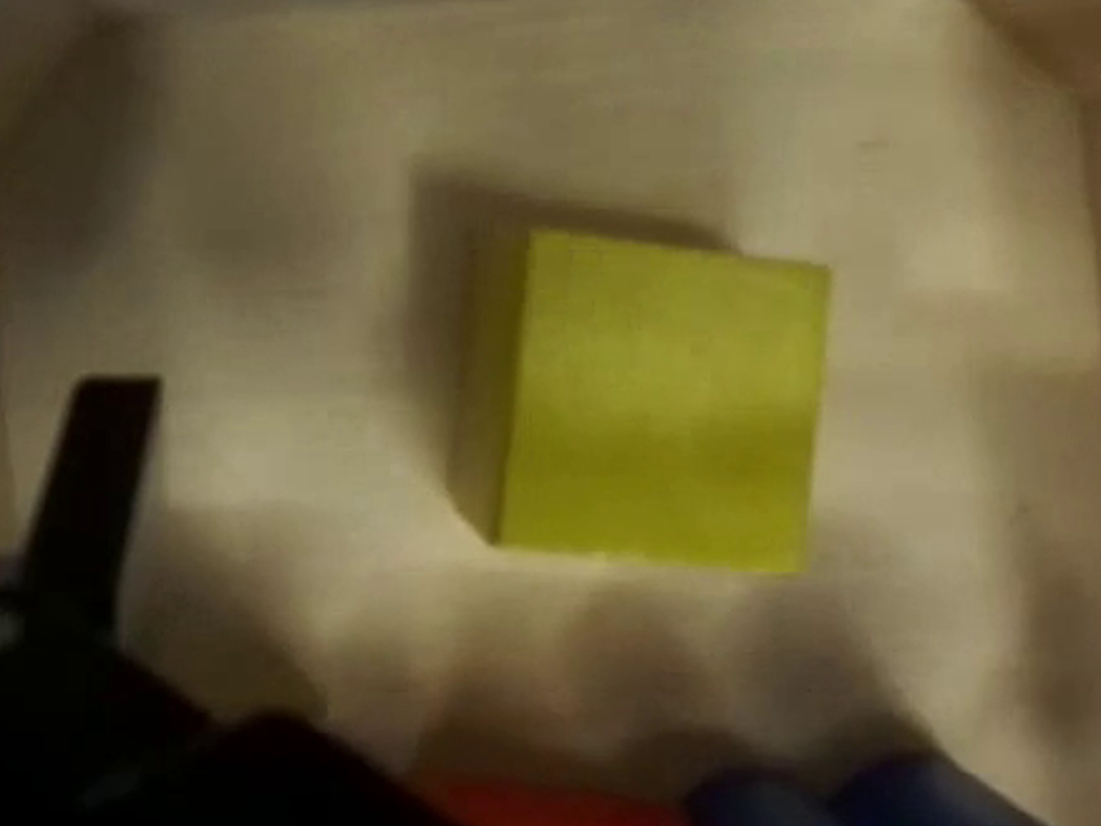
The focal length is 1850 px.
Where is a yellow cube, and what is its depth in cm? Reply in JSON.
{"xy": [641, 346], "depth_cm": 17.5}
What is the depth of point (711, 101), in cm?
20.6
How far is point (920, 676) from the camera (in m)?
0.21
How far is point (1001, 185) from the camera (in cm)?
20.8
